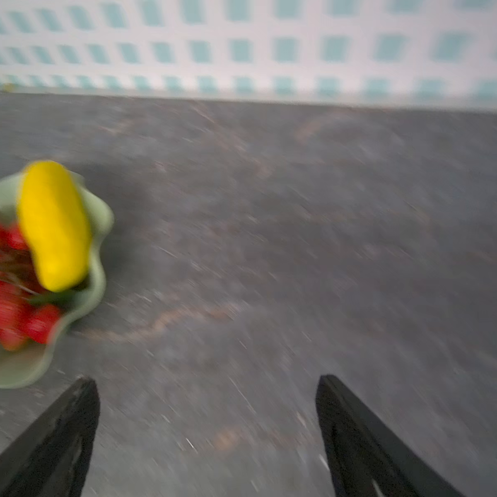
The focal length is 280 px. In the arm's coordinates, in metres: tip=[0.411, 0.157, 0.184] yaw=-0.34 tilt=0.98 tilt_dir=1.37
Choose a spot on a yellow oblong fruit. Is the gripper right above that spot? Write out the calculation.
Yellow oblong fruit: at (52, 216)
Going straight down, the gripper lands at: (245, 398)
Gap right in the picture ≈ -0.161 m
Gap up in the picture ≈ 0.139 m
Picture right, in the arm's axes = (cos(yaw), sin(yaw)) = (cos(-0.34), sin(-0.34)) = (0.943, -0.333)
Picture up, in the arm's axes = (-sin(yaw), cos(yaw)) = (0.333, 0.943)
Move = gap right × picture right + gap up × picture up = -0.161 × (0.943, -0.333) + 0.139 × (0.333, 0.943) = (-0.106, 0.185) m
Target = tip + move = (0.411, 0.157) + (-0.106, 0.185) = (0.305, 0.342) m
Length of the move = √((-0.106)² + 0.185²) = 0.213 m
Lined up (within 0.02 m)? 0.213 ≥ 0.02, so no
